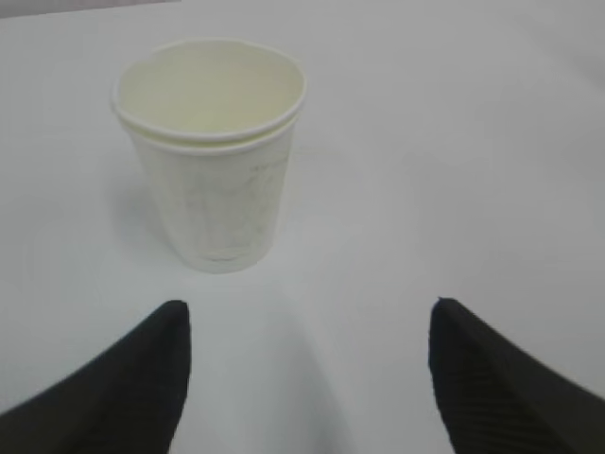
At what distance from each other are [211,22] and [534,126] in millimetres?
278

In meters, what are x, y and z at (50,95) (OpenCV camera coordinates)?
(-0.169, -0.078, 0.315)

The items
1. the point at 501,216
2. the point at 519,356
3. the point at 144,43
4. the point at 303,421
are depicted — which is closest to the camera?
the point at 519,356

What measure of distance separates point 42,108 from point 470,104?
0.296m

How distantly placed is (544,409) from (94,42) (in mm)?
394

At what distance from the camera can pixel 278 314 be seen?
0.209 meters

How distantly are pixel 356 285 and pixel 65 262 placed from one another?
138 mm

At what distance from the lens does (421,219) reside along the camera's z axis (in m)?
0.258

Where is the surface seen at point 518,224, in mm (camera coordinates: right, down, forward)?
(120, 7, 261)

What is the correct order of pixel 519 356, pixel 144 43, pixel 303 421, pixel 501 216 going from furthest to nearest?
pixel 144 43
pixel 501 216
pixel 303 421
pixel 519 356

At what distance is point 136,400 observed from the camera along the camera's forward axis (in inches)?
3.32

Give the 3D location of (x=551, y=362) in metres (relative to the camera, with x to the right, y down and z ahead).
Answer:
(0.107, 0.065, 0.203)

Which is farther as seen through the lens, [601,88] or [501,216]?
[601,88]

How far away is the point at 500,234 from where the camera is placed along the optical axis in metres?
0.255

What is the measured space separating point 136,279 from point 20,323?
4.8 cm

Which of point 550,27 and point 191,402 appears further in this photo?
point 550,27

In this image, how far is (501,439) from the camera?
80mm

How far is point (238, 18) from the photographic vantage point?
0.419m

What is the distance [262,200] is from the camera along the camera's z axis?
19.5 centimetres

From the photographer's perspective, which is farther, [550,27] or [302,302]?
[550,27]

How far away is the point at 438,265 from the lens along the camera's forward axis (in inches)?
9.29

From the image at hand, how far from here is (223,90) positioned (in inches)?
8.34

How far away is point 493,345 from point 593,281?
182 mm
